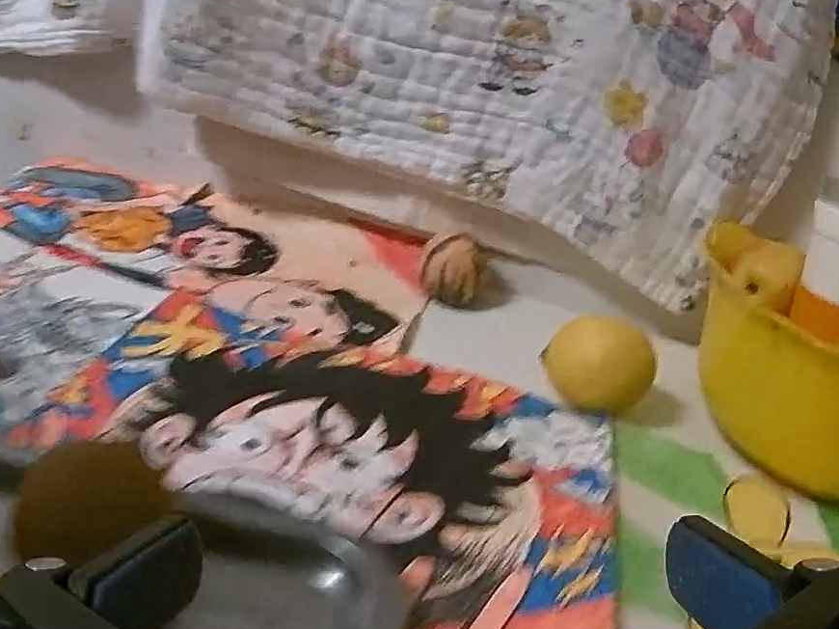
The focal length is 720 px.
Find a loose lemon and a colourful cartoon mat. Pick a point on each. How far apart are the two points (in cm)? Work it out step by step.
Loose lemon: at (600, 359), depth ≈ 38.5 cm
Colourful cartoon mat: at (253, 348), depth ≈ 39.4 cm
Difference across the image ≈ 19.1 cm
Depth difference = 39.4 − 38.5 = 0.9 cm
Total distance = √(difference across the image² + depth difference²) = √(19.1² + 0.9²) = 19.1 cm
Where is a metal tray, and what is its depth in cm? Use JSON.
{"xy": [289, 610], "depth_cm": 23.5}
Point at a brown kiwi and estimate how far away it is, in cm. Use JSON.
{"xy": [88, 500], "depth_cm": 20.7}
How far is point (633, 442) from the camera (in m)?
0.38
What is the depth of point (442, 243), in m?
0.49
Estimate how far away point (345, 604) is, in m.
0.24
